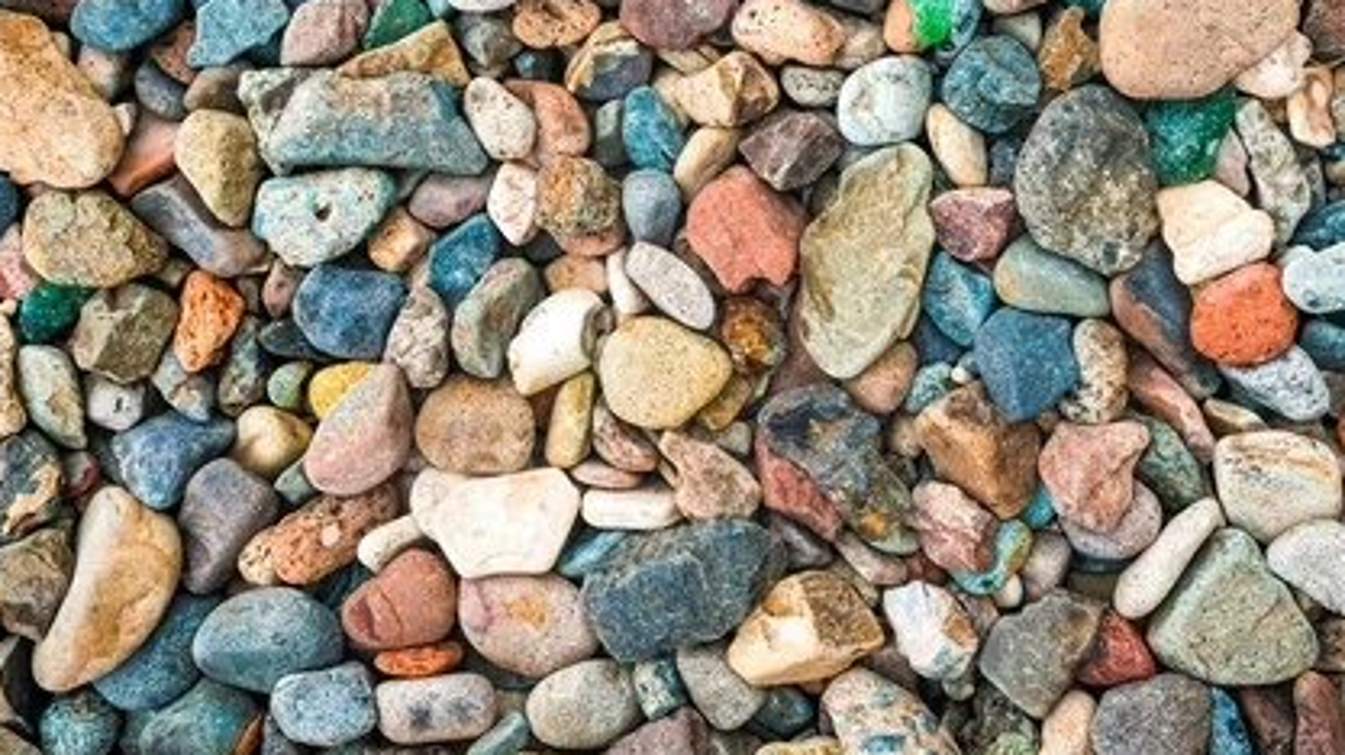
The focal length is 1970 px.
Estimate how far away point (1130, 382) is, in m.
0.431
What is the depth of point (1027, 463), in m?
0.422
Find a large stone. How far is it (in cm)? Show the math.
Location: (866, 262)
Endpoints: (833, 375), (904, 146)
Size in pixels = sqrt((904 - 833)**2 + (375 - 146)**2) = 240 px
Physical size ~ 5.2 cm
Distance from the camera = focal length * physical size / size in pixels = 1970 * 5.2 / 240 = 42.7 cm
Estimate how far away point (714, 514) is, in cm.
42.3
